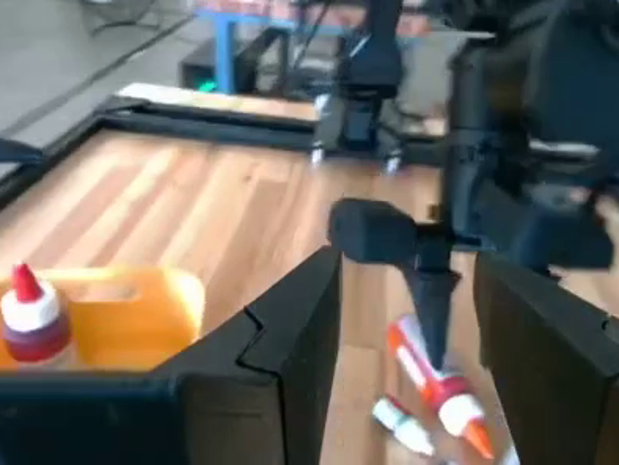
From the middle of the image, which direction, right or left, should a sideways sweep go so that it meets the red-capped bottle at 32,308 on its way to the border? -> Left.
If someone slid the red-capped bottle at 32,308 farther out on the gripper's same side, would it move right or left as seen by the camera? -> Left.
